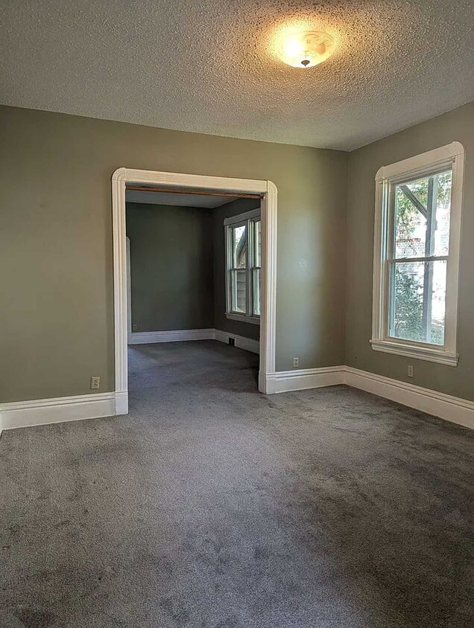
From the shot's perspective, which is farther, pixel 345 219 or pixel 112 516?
pixel 345 219

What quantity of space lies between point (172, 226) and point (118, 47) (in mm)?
5991

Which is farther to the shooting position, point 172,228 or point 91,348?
point 172,228

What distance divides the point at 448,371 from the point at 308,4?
307 centimetres

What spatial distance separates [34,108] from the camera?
141 inches

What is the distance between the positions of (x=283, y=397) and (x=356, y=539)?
2512 mm

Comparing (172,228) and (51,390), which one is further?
(172,228)

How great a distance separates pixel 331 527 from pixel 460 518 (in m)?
0.70

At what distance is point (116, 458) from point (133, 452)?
0.15 m

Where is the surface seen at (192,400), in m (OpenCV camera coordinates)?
(-0.47, 0.92, 4.53)

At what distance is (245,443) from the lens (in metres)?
3.33

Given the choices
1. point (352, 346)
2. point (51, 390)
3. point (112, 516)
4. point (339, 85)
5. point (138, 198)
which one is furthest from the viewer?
point (138, 198)

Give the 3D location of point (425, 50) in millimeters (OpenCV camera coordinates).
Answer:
(1171, -1637, 2658)

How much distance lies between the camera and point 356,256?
4941 millimetres

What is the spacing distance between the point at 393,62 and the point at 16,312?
3.46 meters

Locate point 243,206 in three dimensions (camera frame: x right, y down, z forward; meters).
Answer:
(0.11, -1.89, 7.52)

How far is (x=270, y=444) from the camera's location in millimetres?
3312

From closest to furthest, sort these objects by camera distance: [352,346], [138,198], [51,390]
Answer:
1. [51,390]
2. [352,346]
3. [138,198]

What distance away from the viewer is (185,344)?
817cm

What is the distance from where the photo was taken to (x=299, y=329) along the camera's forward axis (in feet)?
16.1

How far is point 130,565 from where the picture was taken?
190cm

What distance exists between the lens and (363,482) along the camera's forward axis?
268 centimetres

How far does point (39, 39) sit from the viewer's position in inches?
98.8
